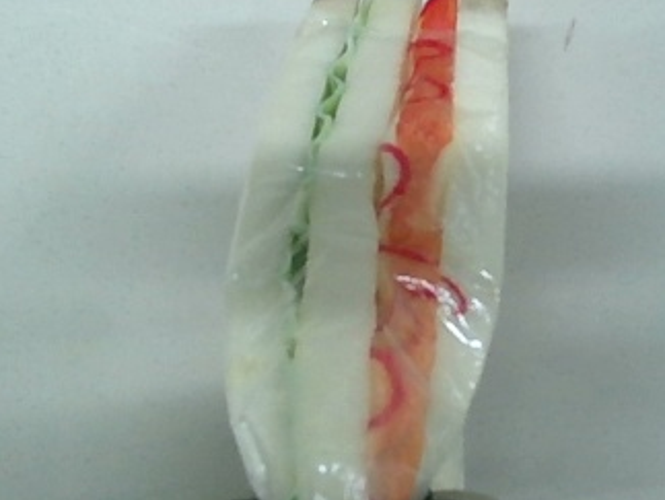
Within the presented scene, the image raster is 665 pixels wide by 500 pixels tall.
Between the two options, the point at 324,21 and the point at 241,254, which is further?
the point at 324,21

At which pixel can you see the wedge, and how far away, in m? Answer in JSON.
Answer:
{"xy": [379, 295], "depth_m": 0.133}

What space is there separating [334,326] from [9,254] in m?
0.145

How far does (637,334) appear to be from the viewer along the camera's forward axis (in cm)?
25.3

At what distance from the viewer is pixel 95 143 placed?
0.770ft

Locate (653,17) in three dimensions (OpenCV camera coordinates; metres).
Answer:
(0.098, -0.071, 0.231)

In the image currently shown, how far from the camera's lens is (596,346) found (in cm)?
25.3

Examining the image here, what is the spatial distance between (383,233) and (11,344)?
0.504 feet

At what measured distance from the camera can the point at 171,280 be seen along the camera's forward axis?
244 mm

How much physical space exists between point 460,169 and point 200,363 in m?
0.135

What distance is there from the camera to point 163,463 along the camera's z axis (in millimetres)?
257

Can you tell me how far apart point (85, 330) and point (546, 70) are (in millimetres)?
158

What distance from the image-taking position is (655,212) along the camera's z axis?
9.60 inches

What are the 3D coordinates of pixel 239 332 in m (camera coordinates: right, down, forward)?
(-0.015, 0.014, 0.138)

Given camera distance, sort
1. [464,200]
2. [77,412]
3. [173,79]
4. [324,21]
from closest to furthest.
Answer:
[464,200] < [324,21] < [173,79] < [77,412]

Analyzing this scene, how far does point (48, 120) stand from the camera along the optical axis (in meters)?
0.233

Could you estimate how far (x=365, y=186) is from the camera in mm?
139
